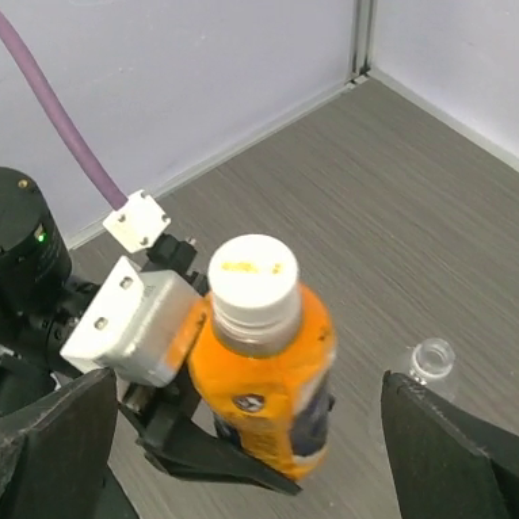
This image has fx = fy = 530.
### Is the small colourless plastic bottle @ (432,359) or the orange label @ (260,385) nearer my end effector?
the orange label

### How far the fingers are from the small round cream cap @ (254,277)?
0.037 meters

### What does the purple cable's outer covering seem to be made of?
Rubber or soft plastic

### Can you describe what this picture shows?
A black and silver robot gripper is at an orange-wrapped bottle with a white lid, with a clear bottle nearby on a grey wood-grain surface bordered by pale walls, and dark gripper fingers at the lower edges of the view.

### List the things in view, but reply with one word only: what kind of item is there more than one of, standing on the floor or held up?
Bottles

